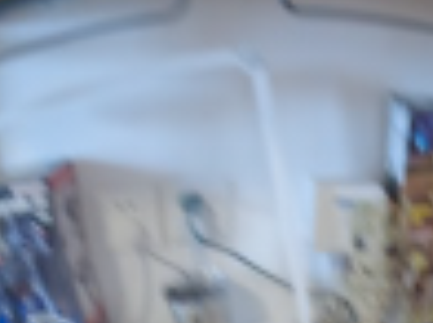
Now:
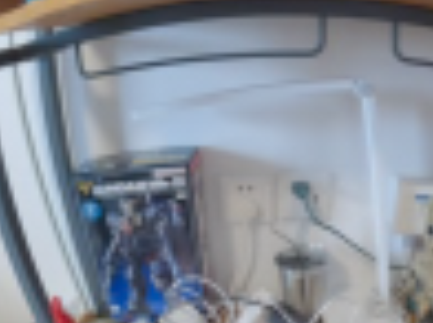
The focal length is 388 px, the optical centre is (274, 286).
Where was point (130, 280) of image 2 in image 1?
[8, 320]
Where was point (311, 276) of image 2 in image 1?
[208, 312]
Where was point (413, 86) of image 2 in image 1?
[328, 63]
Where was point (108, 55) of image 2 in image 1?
out of view
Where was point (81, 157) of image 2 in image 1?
out of view
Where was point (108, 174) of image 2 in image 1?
out of view
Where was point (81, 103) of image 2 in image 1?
out of view
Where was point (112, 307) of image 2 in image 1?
out of view
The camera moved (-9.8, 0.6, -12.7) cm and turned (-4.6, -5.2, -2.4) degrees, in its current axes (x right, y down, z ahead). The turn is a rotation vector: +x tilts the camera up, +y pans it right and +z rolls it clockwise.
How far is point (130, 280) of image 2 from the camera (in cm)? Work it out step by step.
Match in image 1: (8, 320)
Lens distortion: too large to triangulate
Depth: about 62.6 cm
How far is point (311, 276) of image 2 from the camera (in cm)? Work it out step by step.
Match in image 1: (208, 312)
Lens distortion: small
Without the rotation = (208, 312) rotated by (4.6, 5.2, 2.4) degrees = (244, 279)
Disparity in x = 244 - 311 = -67 px
Pixels from centre = 244 - 274 = -30 px
Depth = (focal length * move right - pixels from centre * move ahead) / disparity = (388 * (-9.8) - (-30) * (-12.7)) / (-67) = (-3802.4 - 381) / (-67) = -4183.4 / (-67) = 62.4 cm
